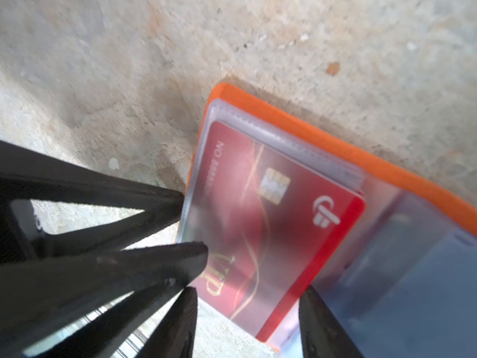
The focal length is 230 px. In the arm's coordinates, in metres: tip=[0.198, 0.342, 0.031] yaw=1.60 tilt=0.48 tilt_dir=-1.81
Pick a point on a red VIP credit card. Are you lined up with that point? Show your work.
Red VIP credit card: pixel (272, 216)
Where the gripper would land: (248, 287)
Gap right in the image: about 0.010 m
Gap up in the image: about 0.036 m
Image right, in the arm's axes = (cos(yaw), sin(yaw)) = (cos(1.60), sin(1.60)) = (-0.029, 1.000)
Image up, in the arm's axes = (-sin(yaw), cos(yaw)) = (-1.000, -0.029)
Move = gap right * image right + gap up * image up = 0.010 * (-0.029, 1.000) + 0.036 * (-1.000, -0.029) = (-0.036, 0.009) m
Goal = tip + move = (0.198, 0.342) + (-0.036, 0.009) = (0.162, 0.351) m
Distance to move = sqrt((-0.036)^2 + 0.009^2) = 0.037 m
Lined up (within 0.02 m)? 0.037 >= 0.02, so no
